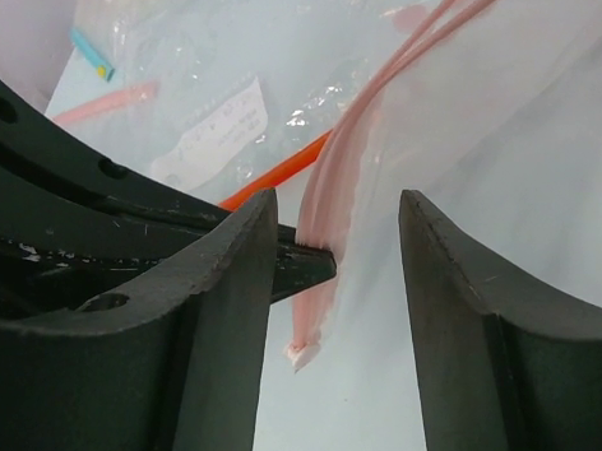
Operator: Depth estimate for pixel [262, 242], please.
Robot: Approximately 14.0 centimeters.
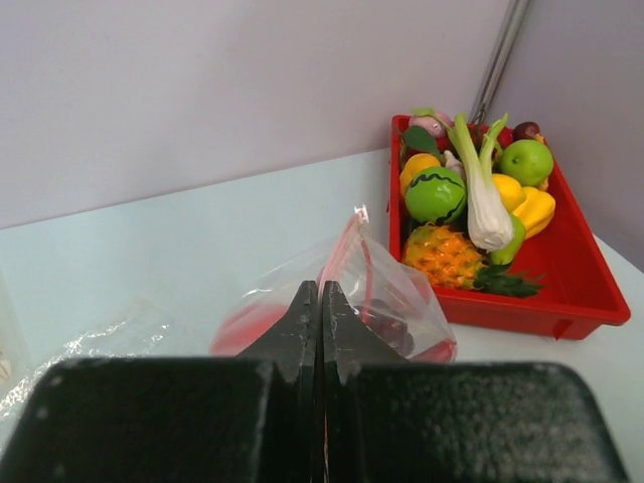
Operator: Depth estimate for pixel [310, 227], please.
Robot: Approximately 62.9 centimeters.
